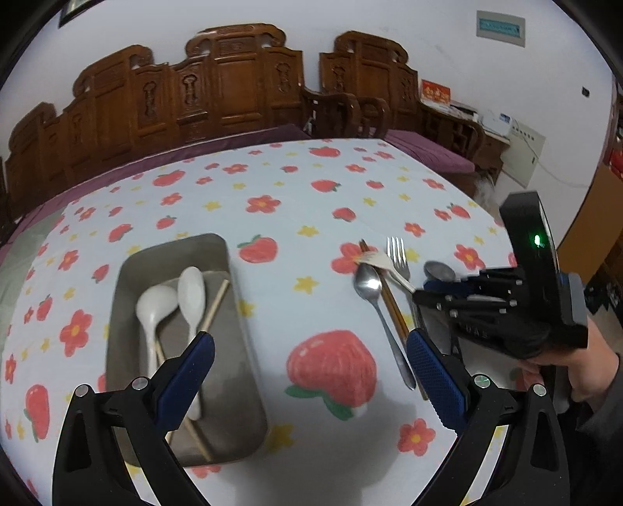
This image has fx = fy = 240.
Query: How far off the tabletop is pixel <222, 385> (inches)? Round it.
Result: Its height is 0 in.
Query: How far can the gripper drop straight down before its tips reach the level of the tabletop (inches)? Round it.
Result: I'd estimate 3 in.
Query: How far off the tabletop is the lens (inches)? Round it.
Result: It's 8 in up.
